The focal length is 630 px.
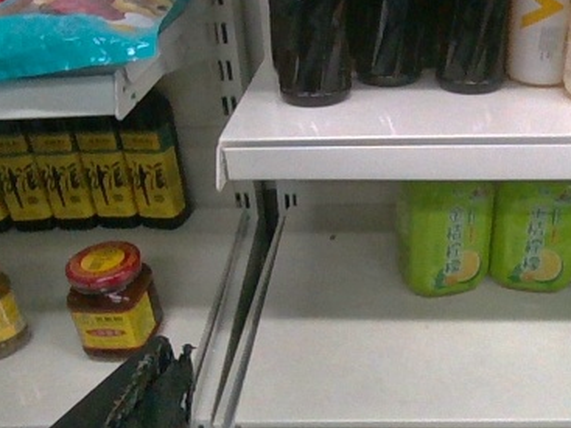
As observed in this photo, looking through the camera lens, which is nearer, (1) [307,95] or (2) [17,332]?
(1) [307,95]

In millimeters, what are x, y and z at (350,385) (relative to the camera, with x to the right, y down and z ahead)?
(65, 172, 631)

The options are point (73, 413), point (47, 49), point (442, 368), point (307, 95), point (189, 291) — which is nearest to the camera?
point (73, 413)

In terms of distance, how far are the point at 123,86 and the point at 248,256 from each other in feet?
1.277

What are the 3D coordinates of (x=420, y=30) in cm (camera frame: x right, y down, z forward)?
(12.3, -17.0, 56.4)

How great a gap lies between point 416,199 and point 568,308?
21.9cm

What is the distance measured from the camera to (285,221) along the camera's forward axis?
900 mm

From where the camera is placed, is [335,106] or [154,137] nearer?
[335,106]

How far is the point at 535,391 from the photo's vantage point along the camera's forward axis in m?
0.588

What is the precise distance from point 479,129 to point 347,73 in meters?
0.132

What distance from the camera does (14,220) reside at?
3.001ft

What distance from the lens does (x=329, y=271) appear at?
0.788 meters

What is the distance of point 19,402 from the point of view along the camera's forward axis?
25.88 inches

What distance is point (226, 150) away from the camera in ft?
1.658

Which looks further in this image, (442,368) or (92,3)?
(442,368)

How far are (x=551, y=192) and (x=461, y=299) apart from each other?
164mm

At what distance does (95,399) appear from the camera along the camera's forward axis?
0.087 m

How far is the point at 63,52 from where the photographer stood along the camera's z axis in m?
0.455

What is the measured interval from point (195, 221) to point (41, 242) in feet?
0.665

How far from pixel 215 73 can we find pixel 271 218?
22.8 cm

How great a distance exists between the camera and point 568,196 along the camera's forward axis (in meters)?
0.632

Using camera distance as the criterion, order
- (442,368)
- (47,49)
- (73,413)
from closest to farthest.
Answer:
1. (73,413)
2. (47,49)
3. (442,368)

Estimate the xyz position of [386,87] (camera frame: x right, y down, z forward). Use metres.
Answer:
(0.094, -0.119, 0.581)
